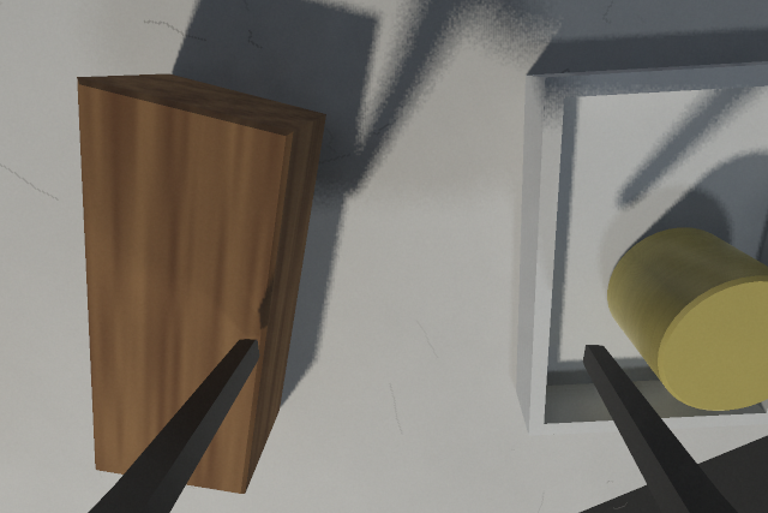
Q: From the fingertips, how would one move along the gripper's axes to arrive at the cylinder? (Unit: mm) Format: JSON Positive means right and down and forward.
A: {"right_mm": 67, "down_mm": -5, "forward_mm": 4}
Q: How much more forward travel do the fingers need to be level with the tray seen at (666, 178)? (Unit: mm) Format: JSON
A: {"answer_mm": 38}
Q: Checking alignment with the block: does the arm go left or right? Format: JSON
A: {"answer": "left"}
